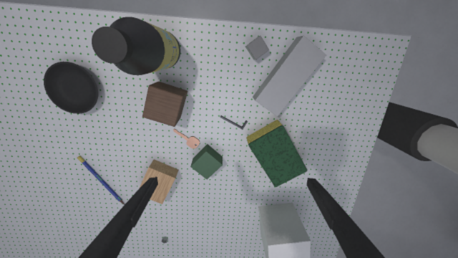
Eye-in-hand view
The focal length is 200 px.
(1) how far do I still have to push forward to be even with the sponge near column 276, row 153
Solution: ~20.7 centimetres.
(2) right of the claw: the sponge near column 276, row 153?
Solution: Yes.
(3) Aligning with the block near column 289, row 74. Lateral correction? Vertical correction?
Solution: 9.0 centimetres right, 4.4 centimetres up.
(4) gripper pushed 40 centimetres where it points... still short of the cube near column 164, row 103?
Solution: No.
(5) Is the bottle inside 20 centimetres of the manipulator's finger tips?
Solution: Yes.
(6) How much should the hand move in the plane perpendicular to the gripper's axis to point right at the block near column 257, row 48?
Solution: 3.8 centimetres right, 8.3 centimetres up.
